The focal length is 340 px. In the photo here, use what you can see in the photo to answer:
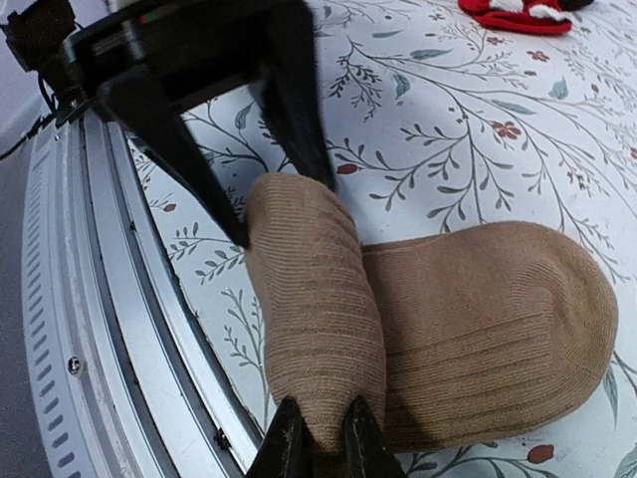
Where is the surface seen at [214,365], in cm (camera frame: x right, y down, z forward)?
(-4.5, 5.5, 13.3)

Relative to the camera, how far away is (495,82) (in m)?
0.179

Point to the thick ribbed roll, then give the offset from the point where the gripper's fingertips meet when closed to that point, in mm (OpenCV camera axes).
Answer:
[314,319], offset (-3, -30, -1)

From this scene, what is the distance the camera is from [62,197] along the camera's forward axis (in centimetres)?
22.5

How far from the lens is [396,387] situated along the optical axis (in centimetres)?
10.5

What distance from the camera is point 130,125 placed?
95 millimetres

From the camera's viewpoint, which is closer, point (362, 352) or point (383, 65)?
point (362, 352)

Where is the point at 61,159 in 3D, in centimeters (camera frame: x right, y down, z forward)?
(-25.3, -7.5, 25.9)

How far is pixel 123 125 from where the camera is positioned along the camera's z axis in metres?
0.095

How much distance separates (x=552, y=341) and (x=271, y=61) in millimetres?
145

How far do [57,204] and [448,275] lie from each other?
0.287 meters

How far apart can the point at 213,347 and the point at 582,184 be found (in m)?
0.192

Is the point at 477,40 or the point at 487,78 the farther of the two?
the point at 477,40

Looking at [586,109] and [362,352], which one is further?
[586,109]

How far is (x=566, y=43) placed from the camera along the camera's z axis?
0.621 feet

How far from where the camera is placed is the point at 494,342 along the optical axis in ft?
0.335

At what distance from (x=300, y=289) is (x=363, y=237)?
5.7 cm

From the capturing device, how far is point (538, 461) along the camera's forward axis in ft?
0.280
